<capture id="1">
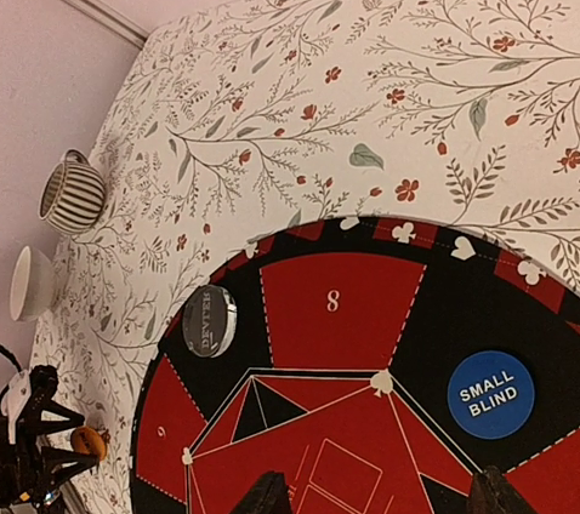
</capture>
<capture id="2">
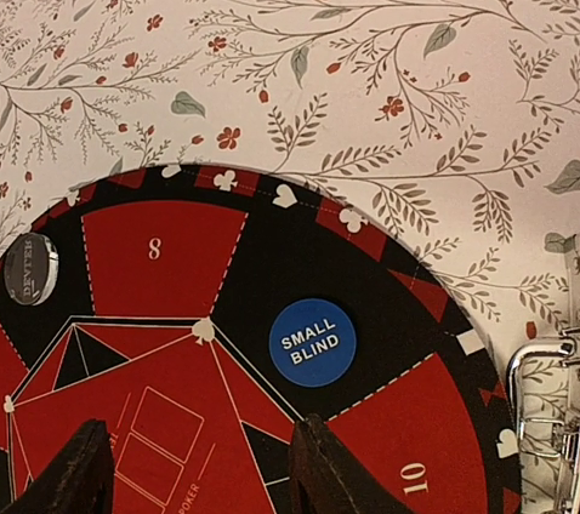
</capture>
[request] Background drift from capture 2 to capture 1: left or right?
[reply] right
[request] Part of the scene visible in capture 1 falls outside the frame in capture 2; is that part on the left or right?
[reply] left
